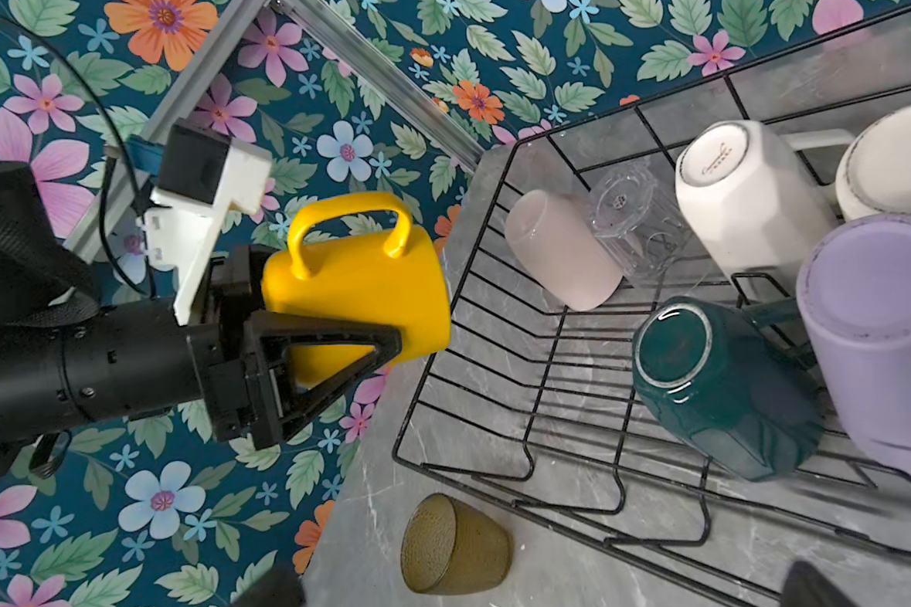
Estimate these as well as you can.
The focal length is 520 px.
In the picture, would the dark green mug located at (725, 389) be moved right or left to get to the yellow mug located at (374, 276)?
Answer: left
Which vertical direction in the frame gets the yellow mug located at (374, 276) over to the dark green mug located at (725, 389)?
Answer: down
